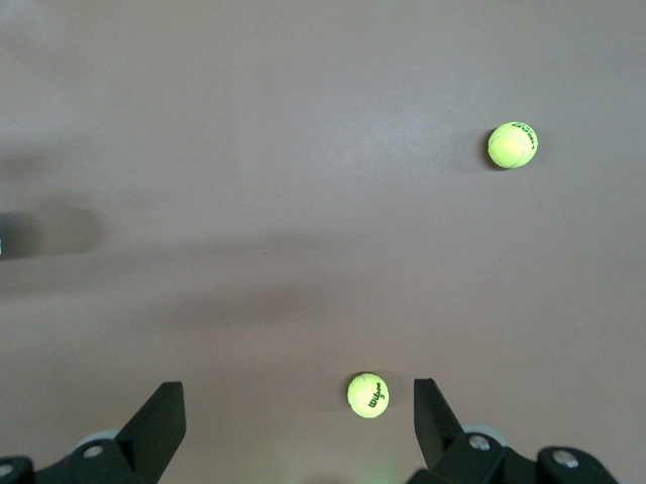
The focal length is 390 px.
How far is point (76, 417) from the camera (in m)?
0.696
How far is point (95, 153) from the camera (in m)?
0.619
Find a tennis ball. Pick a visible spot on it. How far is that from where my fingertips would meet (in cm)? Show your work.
Where the fingertips would meet: pixel (299, 385), depth ≈ 16.4 cm
Tennis ball: pixel (367, 394), depth ≈ 61.7 cm
Ahead = object depth - fingertip depth = 61.7 - 16.4 = 45.3 cm
Right of the fingertips ≈ 7.8 cm
Down from the fingertips ≈ 18.0 cm
Distance = sqrt(ahead^2 + right^2 + down^2) = sqrt(45.3^2 + 7.8^2 + 18.0^2) = 49.4 cm
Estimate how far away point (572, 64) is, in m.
0.583
